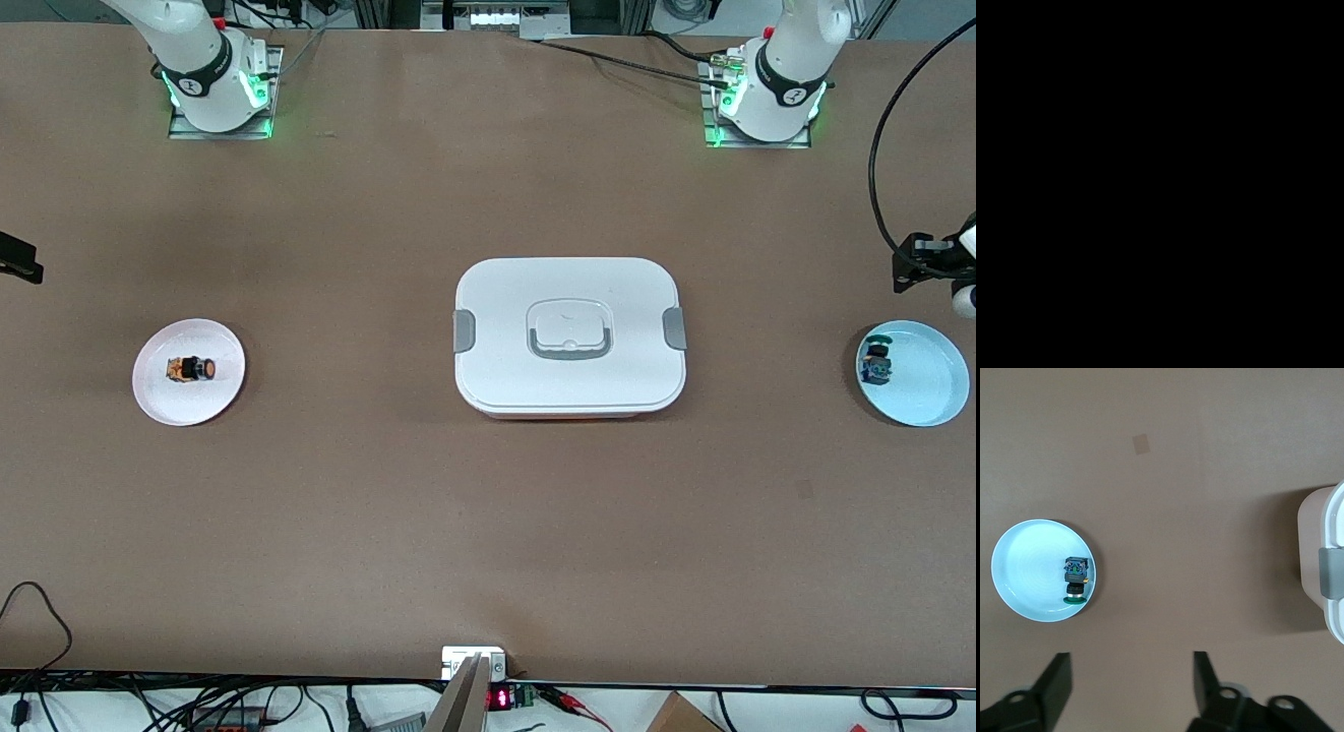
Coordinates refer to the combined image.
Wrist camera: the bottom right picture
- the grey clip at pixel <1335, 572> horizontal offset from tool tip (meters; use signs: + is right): 0.236
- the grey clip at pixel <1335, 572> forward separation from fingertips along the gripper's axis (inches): 7.8
